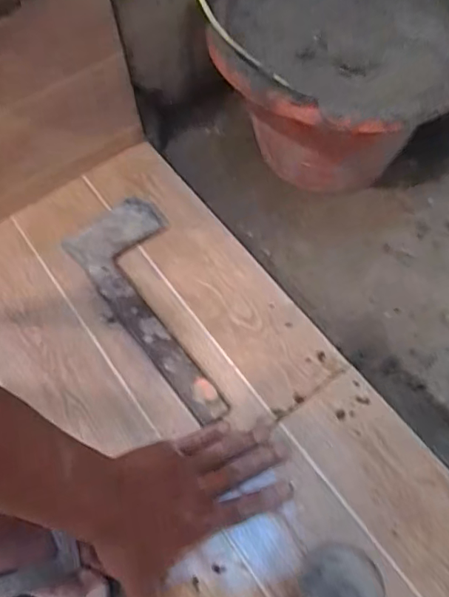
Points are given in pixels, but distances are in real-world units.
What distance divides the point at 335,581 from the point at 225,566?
0.136 metres

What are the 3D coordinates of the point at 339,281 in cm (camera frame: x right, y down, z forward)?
(14.1, -2.0, 62.6)

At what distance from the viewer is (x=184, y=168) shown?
2.393 ft

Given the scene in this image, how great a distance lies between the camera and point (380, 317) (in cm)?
60.3

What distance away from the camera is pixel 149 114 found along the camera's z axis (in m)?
0.693

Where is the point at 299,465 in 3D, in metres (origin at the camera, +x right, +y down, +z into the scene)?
(0.072, 0.159, 0.496)

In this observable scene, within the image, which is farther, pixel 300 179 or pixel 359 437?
pixel 300 179

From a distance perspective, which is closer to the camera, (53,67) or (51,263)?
(53,67)

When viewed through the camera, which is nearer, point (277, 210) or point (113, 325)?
point (113, 325)

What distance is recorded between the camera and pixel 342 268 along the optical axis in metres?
0.634

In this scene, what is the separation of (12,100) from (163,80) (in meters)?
0.210

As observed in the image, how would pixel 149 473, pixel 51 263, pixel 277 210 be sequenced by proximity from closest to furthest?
pixel 149 473
pixel 51 263
pixel 277 210

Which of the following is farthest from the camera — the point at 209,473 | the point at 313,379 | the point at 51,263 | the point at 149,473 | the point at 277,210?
the point at 277,210

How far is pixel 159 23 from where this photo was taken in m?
0.612

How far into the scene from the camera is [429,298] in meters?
0.607

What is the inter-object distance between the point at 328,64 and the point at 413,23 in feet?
0.393

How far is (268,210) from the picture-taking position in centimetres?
66.6

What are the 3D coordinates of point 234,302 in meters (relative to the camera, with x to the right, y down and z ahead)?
(0.011, 0.004, 0.582)

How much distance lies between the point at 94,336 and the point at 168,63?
1.198 feet

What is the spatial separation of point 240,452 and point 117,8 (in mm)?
493

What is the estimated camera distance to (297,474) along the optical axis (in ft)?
1.619

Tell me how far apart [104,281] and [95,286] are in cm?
1.1

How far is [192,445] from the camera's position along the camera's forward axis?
1.603ft
